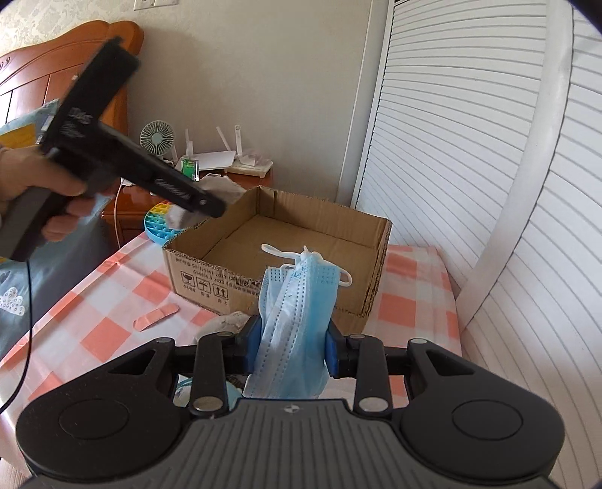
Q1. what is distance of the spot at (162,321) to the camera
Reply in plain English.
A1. The camera is separated from the spot at (162,321) by 32.8 cm.

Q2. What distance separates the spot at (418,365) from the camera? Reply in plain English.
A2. Relative to the camera, the spot at (418,365) sits at a depth of 7.2 cm.

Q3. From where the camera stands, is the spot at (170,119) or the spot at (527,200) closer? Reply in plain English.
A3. Of the spot at (170,119) and the spot at (527,200), the camera is closer to the spot at (527,200).

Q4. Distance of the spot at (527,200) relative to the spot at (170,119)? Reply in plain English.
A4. The straight-line distance between the spot at (170,119) and the spot at (527,200) is 106.2 cm.

